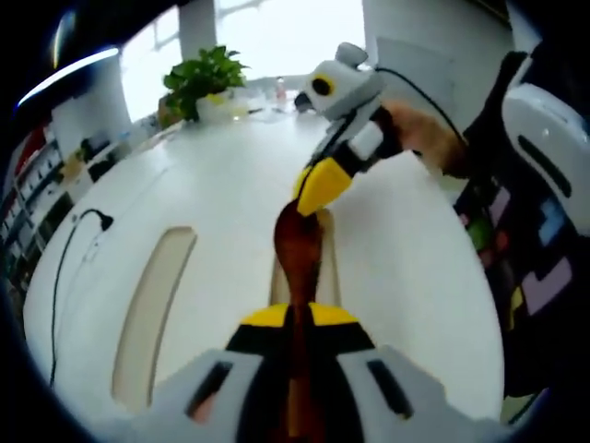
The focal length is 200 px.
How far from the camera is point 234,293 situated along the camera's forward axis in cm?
15.4

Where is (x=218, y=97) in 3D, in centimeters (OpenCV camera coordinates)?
(-32.6, -47.9, 59.7)

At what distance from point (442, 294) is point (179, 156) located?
1.998ft

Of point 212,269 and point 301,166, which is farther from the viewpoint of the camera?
point 301,166

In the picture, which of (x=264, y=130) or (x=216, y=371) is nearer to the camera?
(x=216, y=371)

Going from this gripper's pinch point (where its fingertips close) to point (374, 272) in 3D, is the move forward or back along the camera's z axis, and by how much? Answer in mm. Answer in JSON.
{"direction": "forward", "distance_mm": 37}

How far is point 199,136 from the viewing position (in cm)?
57.0

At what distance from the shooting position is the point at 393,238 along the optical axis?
0.189 metres

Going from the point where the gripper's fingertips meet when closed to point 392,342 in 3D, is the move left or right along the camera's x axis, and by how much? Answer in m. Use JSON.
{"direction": "right", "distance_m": 0.072}

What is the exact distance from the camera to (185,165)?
37.8 cm

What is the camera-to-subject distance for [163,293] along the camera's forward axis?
0.149 meters

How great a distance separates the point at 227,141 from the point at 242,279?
0.426m

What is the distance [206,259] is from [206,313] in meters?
0.061

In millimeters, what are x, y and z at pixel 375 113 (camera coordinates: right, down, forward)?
(68, -97, 147)

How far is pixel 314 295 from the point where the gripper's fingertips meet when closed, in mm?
25

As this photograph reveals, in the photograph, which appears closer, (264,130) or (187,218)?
(187,218)

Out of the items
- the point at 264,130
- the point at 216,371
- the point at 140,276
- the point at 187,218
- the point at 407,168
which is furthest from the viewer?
the point at 264,130

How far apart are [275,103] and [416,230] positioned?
0.986 metres

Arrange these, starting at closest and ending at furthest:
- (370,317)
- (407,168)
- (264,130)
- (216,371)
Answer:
(216,371) → (370,317) → (407,168) → (264,130)

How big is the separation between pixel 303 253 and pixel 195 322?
113 millimetres

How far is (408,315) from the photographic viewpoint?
127mm

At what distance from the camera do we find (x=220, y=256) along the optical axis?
18.6 cm

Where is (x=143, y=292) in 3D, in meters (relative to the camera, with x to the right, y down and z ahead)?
(-0.173, 0.080, 0.148)

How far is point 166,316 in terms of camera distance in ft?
0.433

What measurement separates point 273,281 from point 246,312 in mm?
37

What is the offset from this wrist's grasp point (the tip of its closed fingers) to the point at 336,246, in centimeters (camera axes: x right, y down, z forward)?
(3.7, -2.4, 6.3)

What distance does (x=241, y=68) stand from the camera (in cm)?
63.1
